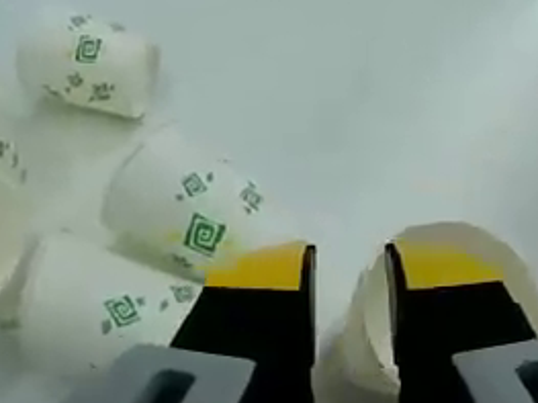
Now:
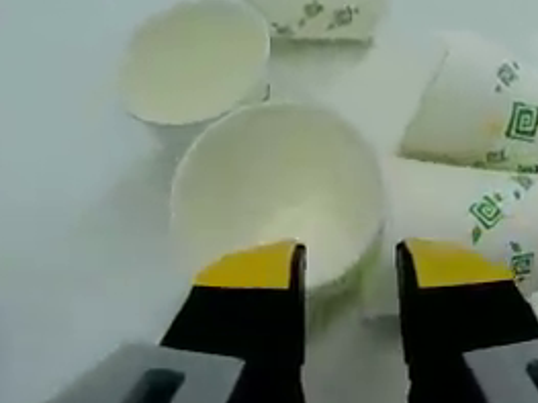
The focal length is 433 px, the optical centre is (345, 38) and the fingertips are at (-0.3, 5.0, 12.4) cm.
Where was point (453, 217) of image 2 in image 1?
[89, 307]
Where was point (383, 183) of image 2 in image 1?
[36, 262]
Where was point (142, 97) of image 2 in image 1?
out of view
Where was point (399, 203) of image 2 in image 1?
[47, 276]
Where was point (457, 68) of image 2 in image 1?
[144, 166]
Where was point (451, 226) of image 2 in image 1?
[86, 314]
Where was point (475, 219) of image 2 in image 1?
[108, 315]
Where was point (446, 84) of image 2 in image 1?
[130, 181]
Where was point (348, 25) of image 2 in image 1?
[108, 100]
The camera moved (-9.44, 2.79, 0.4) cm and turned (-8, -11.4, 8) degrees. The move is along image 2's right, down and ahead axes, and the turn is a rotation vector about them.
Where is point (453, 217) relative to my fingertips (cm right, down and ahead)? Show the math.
Same point in image 1: (89, 307)
Lens distortion: too large to triangulate
Estimated depth ≈ 14.0 cm
Right of the camera ≈ 3.8 cm
Down from the camera ≈ 6.3 cm
Offset = (right, down, depth) − fingertips = (3.8, 6.3, 14.0) − (-0.3, 5.0, 12.4) = (4.1, 1.3, 1.6) cm
Would the fingertips close on that exact spot? no
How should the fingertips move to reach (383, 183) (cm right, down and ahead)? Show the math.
Same point in image 1: (36, 262)
Lens distortion: too large to triangulate
Estimated depth ≈ 13.7 cm
Right of the camera ≈ 1.2 cm
Down from the camera ≈ 4.8 cm
Offset = (right, down, depth) − fingertips = (1.2, 4.8, 13.7) − (-0.3, 5.0, 12.4) = (1.5, -0.2, 1.3) cm
Would the fingertips close on that exact spot? maybe
